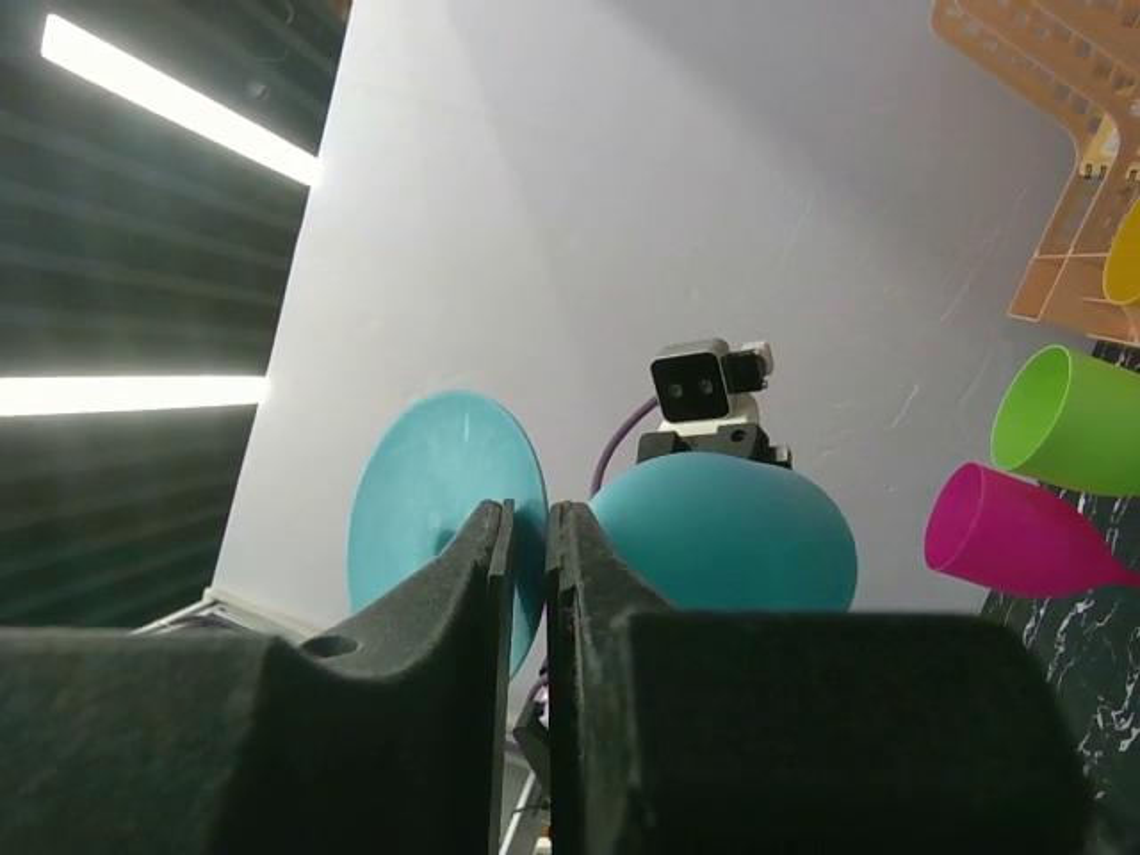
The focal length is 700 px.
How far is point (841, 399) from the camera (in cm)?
80.9
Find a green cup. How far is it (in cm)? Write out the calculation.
Location: (1066, 426)
Edges: (1058, 486), (1096, 359)
Size in pixels = sqrt((1096 - 1058)**2 + (486 - 359)**2) = 133 px
True size ~ 7.8 cm
Distance = focal length * true size / size in pixels = 700 * 7.8 / 133 = 41.1 cm
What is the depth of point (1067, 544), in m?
0.45
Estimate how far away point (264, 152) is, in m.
2.16
